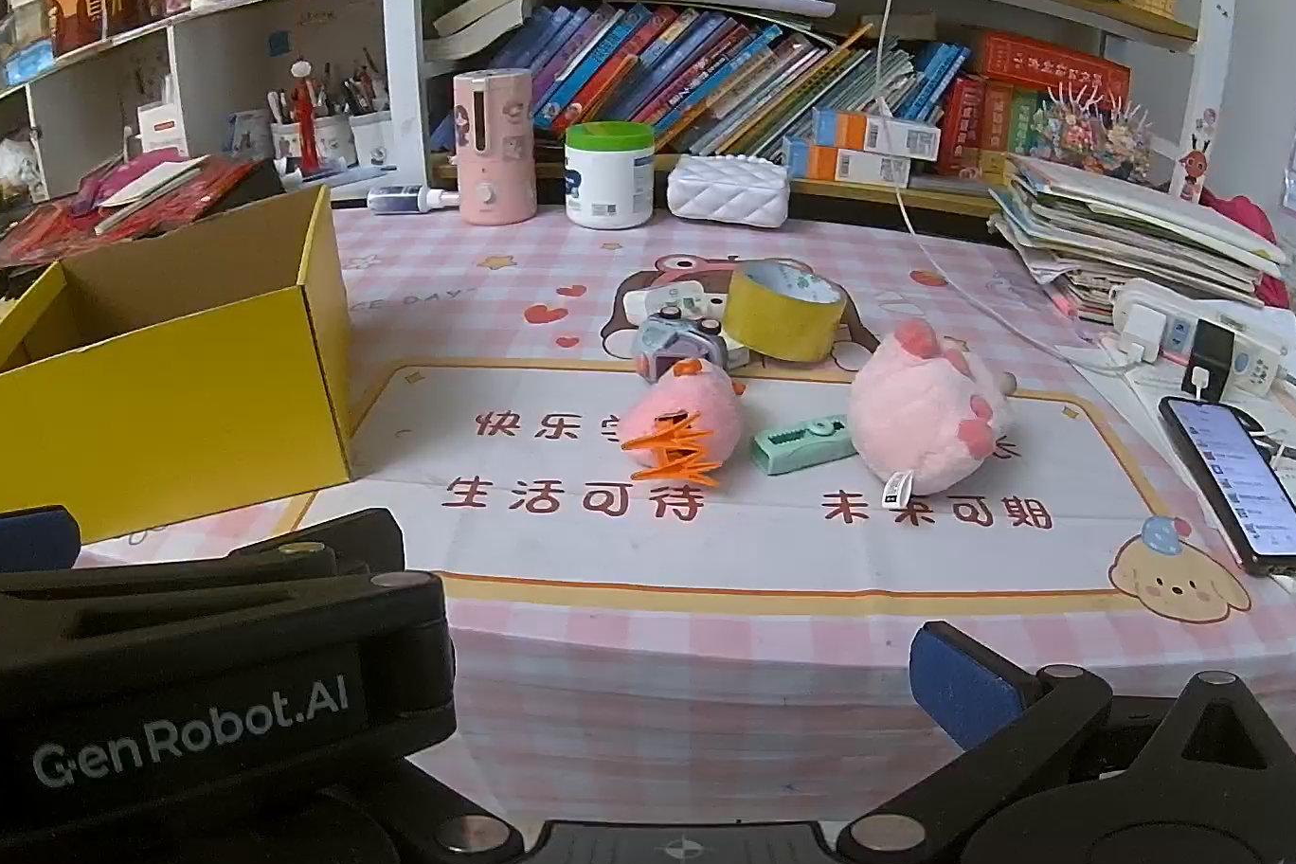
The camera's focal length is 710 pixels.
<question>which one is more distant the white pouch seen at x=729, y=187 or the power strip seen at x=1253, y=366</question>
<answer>The white pouch.</answer>
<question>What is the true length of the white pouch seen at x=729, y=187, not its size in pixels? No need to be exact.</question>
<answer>5 in.</answer>
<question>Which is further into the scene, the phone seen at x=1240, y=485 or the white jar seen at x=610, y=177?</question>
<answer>The white jar.</answer>
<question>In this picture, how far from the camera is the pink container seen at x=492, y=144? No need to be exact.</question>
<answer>26 in.</answer>
